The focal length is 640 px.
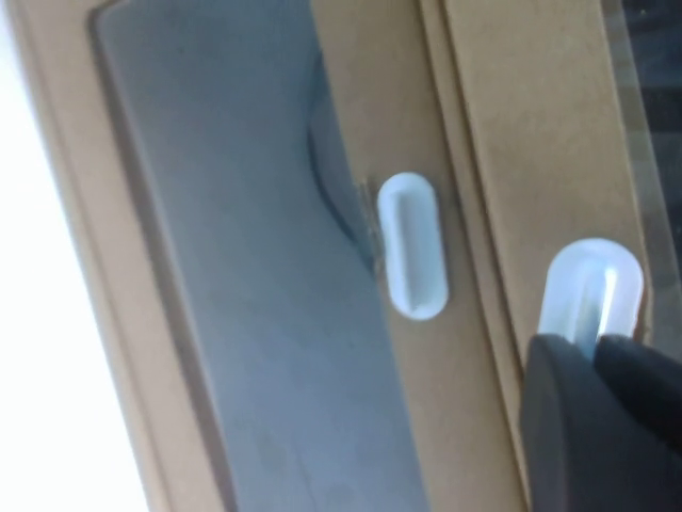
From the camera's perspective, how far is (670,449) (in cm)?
7.9

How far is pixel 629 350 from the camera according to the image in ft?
0.35

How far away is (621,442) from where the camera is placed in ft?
0.26

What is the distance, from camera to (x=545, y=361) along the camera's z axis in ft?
0.35

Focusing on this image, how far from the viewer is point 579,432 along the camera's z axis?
8.2 centimetres

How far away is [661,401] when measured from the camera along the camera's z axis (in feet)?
0.30

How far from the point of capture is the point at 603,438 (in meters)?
0.08

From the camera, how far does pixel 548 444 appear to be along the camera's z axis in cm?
10.1

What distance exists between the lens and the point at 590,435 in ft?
0.27
